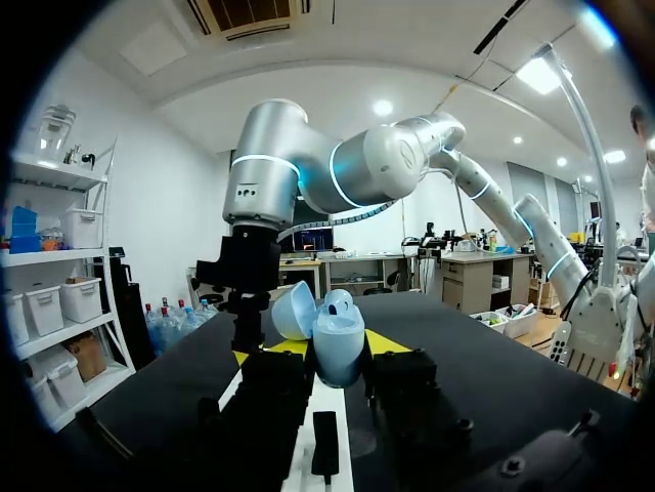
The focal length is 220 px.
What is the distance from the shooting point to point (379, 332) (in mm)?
426

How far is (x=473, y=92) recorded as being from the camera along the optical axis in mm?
1438

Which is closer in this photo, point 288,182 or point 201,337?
point 288,182

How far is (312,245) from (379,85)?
2061 millimetres

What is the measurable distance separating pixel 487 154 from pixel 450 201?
1370 mm

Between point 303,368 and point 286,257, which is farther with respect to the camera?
point 286,257

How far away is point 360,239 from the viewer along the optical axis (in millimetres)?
2957

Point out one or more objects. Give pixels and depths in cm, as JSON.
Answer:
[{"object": "case", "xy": [338, 346], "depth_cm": 9.2}]

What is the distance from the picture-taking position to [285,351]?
3.42 inches

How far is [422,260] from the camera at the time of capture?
94.38 inches

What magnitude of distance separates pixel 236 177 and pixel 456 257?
6.663 feet

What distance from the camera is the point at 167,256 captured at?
1816 millimetres

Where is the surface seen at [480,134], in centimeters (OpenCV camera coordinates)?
(206.7, -166.9, 227.9)

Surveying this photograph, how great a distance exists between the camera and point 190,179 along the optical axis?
2.248 metres

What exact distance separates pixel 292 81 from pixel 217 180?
2.063m

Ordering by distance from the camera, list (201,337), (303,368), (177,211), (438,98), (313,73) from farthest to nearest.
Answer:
1. (177,211)
2. (438,98)
3. (313,73)
4. (201,337)
5. (303,368)

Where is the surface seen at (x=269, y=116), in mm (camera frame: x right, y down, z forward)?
(-92, -182, 243)

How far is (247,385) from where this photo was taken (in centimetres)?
6.5
